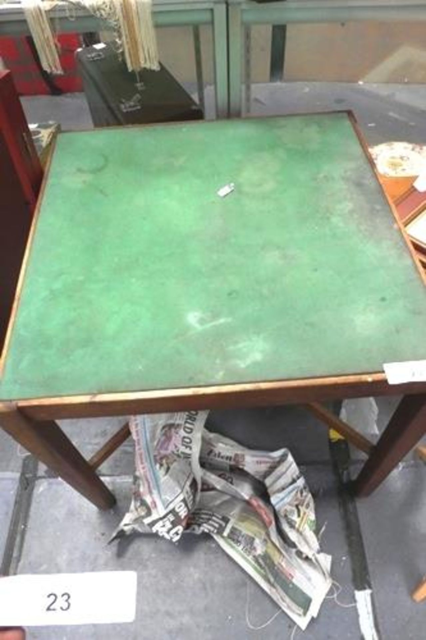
Looking at this photo, what's the depth of the crumpled newspaper located at (231, 505)?
around 4.5 ft
